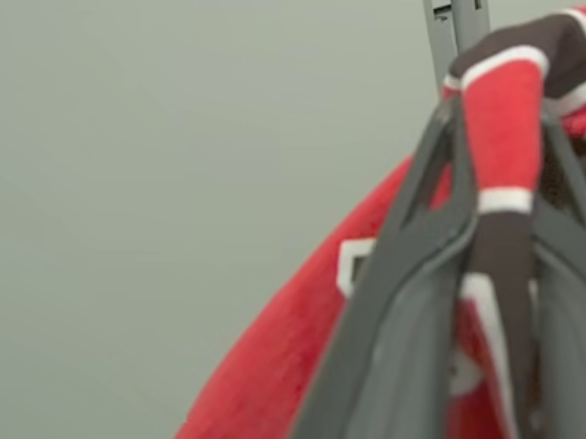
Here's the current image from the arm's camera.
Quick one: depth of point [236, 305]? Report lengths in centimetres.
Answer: 69.8 centimetres
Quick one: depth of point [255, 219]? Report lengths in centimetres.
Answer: 67.7 centimetres
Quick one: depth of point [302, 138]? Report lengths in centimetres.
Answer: 67.0 centimetres
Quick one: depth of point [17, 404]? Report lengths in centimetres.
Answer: 63.9 centimetres
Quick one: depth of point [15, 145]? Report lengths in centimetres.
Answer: 57.1 centimetres
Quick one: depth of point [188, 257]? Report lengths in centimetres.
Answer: 66.1 centimetres
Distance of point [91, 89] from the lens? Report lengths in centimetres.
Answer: 57.8 centimetres
